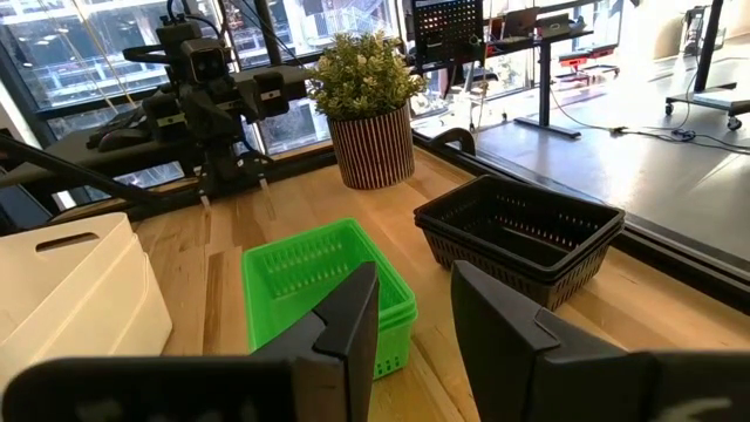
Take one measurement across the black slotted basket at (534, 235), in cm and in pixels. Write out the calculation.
Physical span ≈ 17.6 cm
Opposite edges: (415, 213), (601, 263)
Apparent span = √((601 − 415)² + (263 − 213)²) = 193 px
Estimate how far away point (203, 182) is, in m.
0.698
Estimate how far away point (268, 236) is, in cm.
52.9
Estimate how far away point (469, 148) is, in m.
0.700
